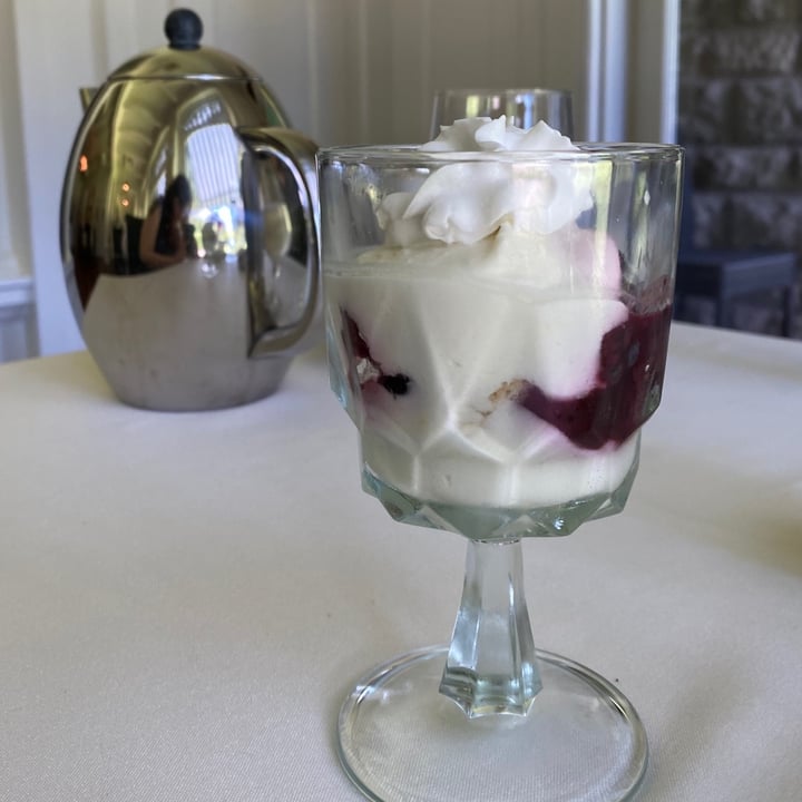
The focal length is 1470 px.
- the surface at (198, 508) camera depth: 66 centimetres
- the teapot handle camera range: 76 centimetres
- the teapot lid distance from viewpoint: 78 centimetres
- closer to viewer the surface at (5, 422) vs the surface at (576, 370): the surface at (576, 370)
- the metal teapot at (192, 230) z-depth: 75 centimetres
- the surface at (196, 94) depth value: 76 centimetres
